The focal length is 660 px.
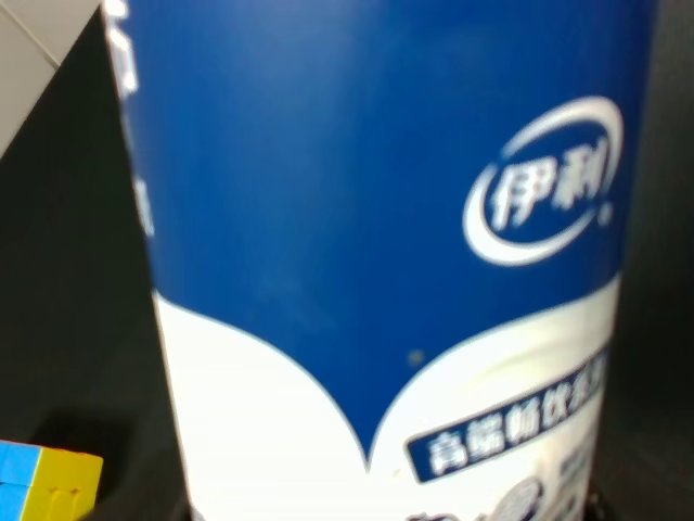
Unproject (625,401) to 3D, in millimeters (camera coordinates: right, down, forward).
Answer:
(135, 69, 322)

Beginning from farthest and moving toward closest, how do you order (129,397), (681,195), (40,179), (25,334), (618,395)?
(40,179)
(25,334)
(129,397)
(681,195)
(618,395)

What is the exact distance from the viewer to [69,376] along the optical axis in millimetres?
401

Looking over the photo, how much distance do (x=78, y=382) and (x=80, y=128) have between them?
0.19 m

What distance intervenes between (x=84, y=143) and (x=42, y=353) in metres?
0.16

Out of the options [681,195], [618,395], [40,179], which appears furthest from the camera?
[40,179]

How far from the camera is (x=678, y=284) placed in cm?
33.6

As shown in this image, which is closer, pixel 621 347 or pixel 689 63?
pixel 621 347

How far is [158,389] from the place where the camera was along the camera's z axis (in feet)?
1.26

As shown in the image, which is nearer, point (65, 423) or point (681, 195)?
point (681, 195)

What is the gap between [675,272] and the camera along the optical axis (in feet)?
1.11

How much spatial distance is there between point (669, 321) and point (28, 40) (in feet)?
1.66

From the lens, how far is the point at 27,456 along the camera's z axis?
0.32 meters

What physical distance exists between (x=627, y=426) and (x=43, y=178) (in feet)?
1.33

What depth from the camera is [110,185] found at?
45.7cm

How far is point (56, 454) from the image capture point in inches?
13.23

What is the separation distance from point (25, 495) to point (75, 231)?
18.6 cm

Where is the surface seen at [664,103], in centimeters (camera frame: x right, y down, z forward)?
(18.2, -8.7, 38.0)

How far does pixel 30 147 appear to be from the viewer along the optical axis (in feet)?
1.61

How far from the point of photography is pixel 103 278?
425 mm

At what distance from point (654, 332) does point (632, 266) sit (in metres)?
0.04

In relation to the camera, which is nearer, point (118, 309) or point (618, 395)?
point (618, 395)

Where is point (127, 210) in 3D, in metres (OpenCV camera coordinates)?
(-0.146, -0.032, 0.445)
